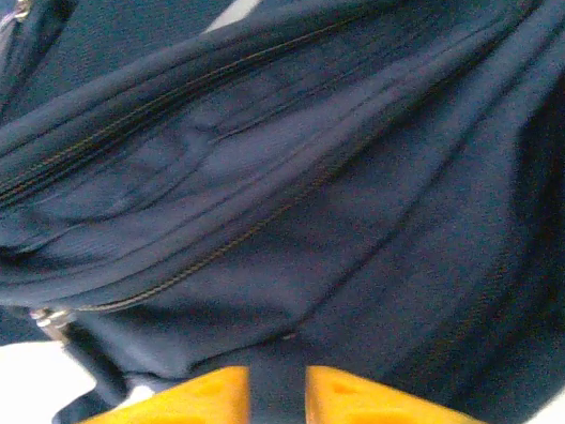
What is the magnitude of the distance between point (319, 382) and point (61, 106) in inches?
3.50

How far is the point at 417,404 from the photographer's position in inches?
2.80

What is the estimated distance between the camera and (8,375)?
0.317m

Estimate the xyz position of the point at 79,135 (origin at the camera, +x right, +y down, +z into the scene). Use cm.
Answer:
(-5.2, -1.9, 10.7)

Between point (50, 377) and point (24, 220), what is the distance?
235mm

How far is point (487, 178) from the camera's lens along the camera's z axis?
126 mm

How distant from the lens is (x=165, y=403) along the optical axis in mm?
71

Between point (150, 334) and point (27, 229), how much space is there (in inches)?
1.82

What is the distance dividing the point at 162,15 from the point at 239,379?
18.4 cm

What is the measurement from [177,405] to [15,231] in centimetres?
7.8

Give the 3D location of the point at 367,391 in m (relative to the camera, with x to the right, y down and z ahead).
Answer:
(0.016, 0.033, 0.076)

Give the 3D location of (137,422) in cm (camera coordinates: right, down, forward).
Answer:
(-2.3, 3.3, 6.5)

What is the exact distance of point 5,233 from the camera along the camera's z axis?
11.7 centimetres

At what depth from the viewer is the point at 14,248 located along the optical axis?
4.56 inches

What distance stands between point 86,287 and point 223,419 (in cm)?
5.5

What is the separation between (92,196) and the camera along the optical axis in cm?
11.3

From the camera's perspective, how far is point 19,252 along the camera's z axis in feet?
0.376

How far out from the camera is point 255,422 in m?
0.110
